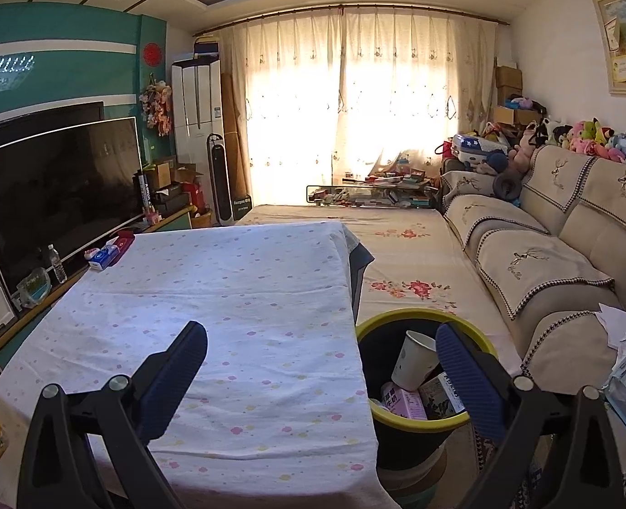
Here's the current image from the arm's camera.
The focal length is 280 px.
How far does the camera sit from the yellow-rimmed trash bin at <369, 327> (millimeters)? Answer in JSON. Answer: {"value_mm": 423}
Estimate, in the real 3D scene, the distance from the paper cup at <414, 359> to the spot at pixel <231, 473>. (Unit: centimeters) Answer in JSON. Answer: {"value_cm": 31.6}
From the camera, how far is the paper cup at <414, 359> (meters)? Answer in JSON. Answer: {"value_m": 0.396}
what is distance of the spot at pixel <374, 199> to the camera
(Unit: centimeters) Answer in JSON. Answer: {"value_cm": 257.8}
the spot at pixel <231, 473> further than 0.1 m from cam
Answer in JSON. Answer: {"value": true}
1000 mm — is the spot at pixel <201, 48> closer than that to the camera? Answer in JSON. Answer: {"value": false}
